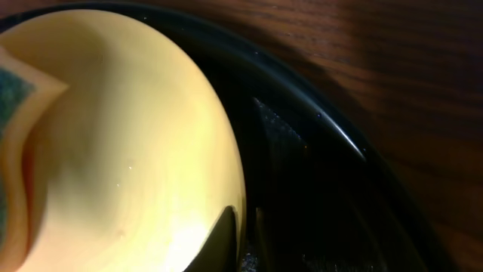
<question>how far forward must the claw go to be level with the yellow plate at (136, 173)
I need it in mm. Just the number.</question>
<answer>35</answer>
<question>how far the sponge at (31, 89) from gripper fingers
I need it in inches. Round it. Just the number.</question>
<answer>6</answer>
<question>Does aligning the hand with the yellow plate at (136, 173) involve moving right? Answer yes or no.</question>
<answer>no</answer>
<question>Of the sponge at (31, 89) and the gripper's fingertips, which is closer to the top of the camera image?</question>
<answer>the sponge at (31, 89)</answer>
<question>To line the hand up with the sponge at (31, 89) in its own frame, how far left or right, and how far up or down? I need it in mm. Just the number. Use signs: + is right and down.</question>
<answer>(-119, -37)</answer>
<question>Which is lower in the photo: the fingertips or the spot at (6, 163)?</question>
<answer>the fingertips</answer>
